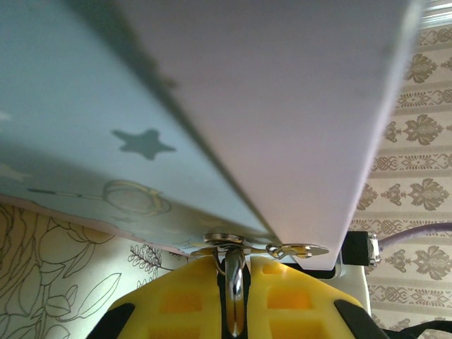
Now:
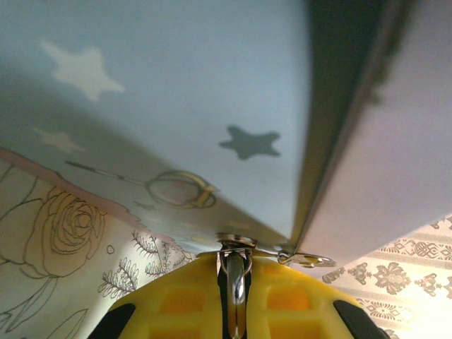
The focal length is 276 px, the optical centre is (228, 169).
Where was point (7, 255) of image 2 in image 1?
[58, 221]
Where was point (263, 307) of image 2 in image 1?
on the gripper
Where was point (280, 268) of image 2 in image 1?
moved
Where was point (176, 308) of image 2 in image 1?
on the gripper
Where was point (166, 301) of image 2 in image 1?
on the gripper
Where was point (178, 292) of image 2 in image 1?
on the gripper
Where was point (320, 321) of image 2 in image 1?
on the gripper
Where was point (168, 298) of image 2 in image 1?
on the gripper
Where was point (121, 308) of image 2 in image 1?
on the gripper
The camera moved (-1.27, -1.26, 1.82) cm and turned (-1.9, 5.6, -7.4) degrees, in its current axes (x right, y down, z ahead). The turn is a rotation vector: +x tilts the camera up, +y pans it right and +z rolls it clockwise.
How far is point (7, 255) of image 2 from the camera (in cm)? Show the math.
In image 1: (58, 221)
Lens distortion: small
Without the rotation = (58, 221) rotated by (1.9, -5.6, 7.4) degrees = (14, 189)
Parallax in y = 189 - 255 = -66 px
Pixels from centre = 189 - 169 = 20 px
Depth = (focal length × move down - pixels from centre × move ahead) / parallax = (276 × (-1.26) - 20 × 1.82) / (-66) = (-347.76 - 36.4) / (-66) = -384.16 / (-66) = 5.8 cm
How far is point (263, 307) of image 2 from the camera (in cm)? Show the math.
In image 1: it moves with the camera, so can't triangulate
Estimated depth ≈ 6.2 cm
